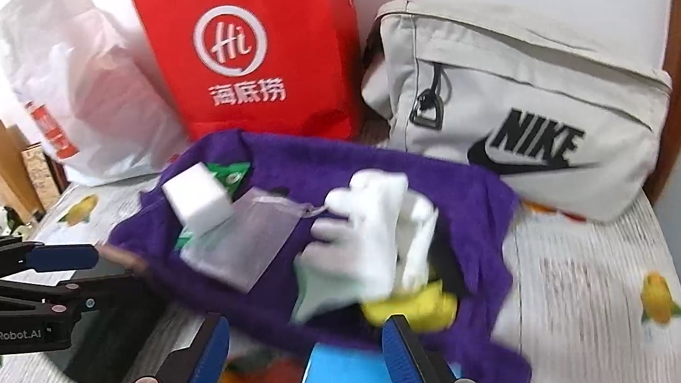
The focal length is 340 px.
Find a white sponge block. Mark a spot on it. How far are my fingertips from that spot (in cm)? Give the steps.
Where the fingertips would meet: at (309, 327), depth ~ 12.9 cm
White sponge block: at (197, 195), depth ~ 31.9 cm
Forward = object depth - fingertip depth = 31.9 - 12.9 = 19.0 cm
Right of the fingertips ~ -10.9 cm
Down from the fingertips ~ -7.6 cm
Straight-line distance = sqrt(forward**2 + right**2 + down**2) = sqrt(19.0**2 + (-10.9)**2 + (-7.6)**2) = 23.2 cm
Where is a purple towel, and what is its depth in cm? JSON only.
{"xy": [462, 203], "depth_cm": 27.6}
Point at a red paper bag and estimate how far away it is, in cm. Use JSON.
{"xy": [256, 45], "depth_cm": 30.5}
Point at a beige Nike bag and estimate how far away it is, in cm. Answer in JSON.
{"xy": [517, 105], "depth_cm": 23.7}
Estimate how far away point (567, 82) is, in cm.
21.2
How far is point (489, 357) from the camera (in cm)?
17.8
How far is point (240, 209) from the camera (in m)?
0.335
